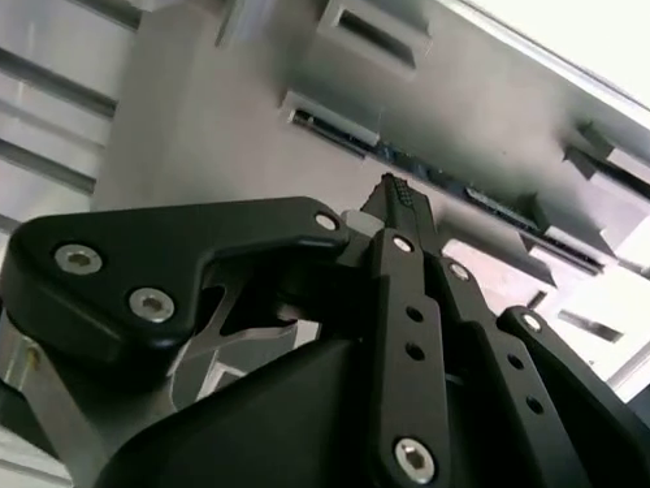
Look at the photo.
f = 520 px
[request] Which one's further back, the point at (177, 443) or the point at (622, 182)?
[reply] The point at (622, 182)
[request] Please tell me the depth of the point at (394, 27) as seen from the camera.
[reply] About 0.159 m
[request] How much farther off is the point at (191, 195) than the point at (369, 423)?
[reply] About 0.159 m
[request] The point at (311, 314) or the point at (172, 272), farther from camera?
[reply] The point at (311, 314)
[request] Checking: how far is the point at (394, 27) from the point at (622, 182)?
[reply] About 0.100 m
[request] Please give distance of the point at (172, 272) from the point at (177, 443).
[reply] About 0.030 m
[request] How far apart, point to point, are the point at (311, 314) and the point at (191, 195)?
[reply] About 0.129 m
